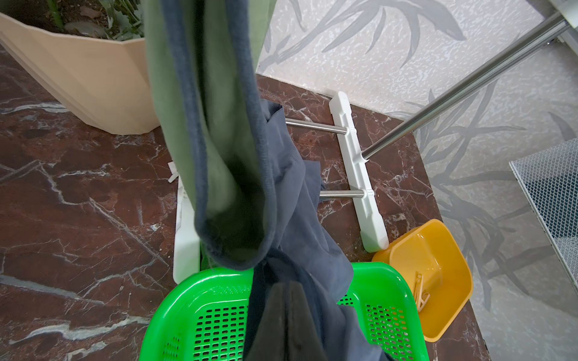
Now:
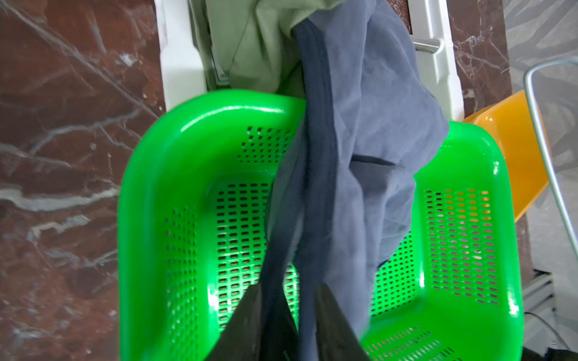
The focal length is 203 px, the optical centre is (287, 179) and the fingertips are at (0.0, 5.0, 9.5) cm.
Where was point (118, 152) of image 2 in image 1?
[136, 291]
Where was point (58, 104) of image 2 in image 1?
[107, 261]
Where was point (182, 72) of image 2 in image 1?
[186, 245]
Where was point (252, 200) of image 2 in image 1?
[223, 322]
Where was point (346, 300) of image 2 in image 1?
out of view
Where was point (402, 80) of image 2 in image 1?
[313, 249]
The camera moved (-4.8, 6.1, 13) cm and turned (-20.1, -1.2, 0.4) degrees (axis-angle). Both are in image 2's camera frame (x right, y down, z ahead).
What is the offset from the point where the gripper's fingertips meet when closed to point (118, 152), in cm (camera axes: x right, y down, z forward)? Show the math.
Same point in image 1: (136, 291)
Lens distortion: small, but non-square pixels can throw off triangulation
Estimated depth ~ 17.6 cm
Right of the camera ~ -14.8 cm
Down from the camera ~ -2.2 cm
Offset = (right, down, depth) - fingertips = (-14.8, -2.2, 17.6) - (0.0, 5.0, 9.5) = (-14.8, -7.2, 8.1) cm
Is that point where the fingertips would close? no
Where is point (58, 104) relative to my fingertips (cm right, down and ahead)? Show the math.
Same point in image 1: (107, 261)
Lens distortion: small, but non-square pixels can throw off triangulation
Estimated depth ~ 16.3 cm
Right of the camera ~ -18.5 cm
Down from the camera ~ -5.7 cm
Offset = (right, down, depth) - fingertips = (-18.5, -5.7, 16.3) - (0.0, 5.0, 9.5) = (-18.5, -10.7, 6.8) cm
Is that point where the fingertips would close? no
